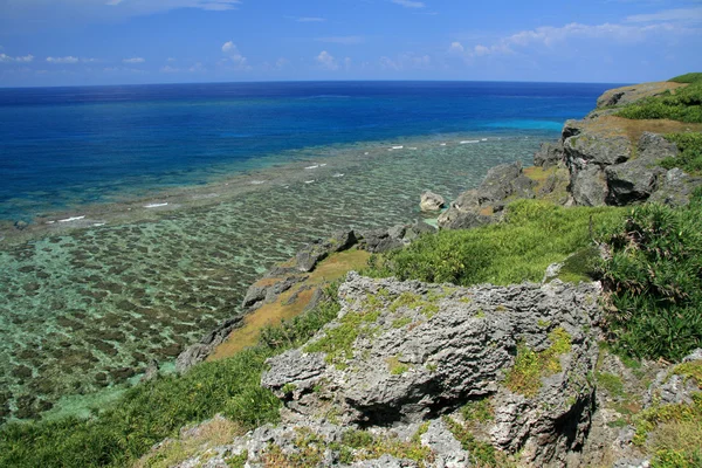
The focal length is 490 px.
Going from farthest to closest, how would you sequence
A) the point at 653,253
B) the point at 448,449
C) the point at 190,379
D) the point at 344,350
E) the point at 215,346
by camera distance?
the point at 215,346 > the point at 190,379 > the point at 653,253 > the point at 344,350 > the point at 448,449

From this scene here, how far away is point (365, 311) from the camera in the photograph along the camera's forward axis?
55.3 feet

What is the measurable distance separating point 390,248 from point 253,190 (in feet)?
112

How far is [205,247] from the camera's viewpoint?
48.1 metres

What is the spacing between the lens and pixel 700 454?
1109 cm

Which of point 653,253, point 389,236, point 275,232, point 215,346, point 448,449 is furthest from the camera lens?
point 275,232

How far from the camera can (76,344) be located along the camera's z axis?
104ft

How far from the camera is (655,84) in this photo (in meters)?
78.7

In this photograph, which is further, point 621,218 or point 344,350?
point 621,218

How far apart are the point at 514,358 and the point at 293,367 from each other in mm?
6640

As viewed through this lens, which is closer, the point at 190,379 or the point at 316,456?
the point at 316,456

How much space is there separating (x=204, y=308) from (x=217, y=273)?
6.00m

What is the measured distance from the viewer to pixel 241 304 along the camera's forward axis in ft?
122

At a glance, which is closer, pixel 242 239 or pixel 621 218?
pixel 621 218

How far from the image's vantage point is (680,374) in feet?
44.3

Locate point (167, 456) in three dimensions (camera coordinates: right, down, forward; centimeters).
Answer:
(-607, 739, 1627)

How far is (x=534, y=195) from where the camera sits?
2114 inches

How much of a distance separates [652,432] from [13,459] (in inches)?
878

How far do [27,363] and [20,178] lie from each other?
59.6 metres

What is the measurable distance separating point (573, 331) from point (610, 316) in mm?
2889

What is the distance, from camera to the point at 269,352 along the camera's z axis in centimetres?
2444

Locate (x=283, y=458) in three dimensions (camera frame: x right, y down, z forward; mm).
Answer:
(-1750, 5827, 12758)

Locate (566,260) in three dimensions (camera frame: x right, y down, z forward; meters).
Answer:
(9.16, 1.12, 20.83)
